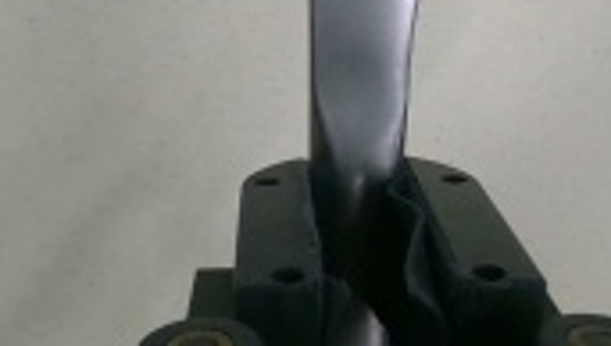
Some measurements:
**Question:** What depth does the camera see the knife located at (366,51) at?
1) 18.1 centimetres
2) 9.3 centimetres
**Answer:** 2) 9.3 centimetres

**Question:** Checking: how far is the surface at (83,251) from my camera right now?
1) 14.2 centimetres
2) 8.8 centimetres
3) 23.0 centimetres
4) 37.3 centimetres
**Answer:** 1) 14.2 centimetres

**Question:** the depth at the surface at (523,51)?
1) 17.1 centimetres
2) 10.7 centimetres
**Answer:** 1) 17.1 centimetres

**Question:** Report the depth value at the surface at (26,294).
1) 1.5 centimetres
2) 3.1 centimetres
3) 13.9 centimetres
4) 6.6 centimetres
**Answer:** 3) 13.9 centimetres

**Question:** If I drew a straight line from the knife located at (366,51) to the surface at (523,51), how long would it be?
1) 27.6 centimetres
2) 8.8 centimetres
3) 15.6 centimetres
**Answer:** 2) 8.8 centimetres

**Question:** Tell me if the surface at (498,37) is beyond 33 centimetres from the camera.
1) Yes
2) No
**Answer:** 2) No

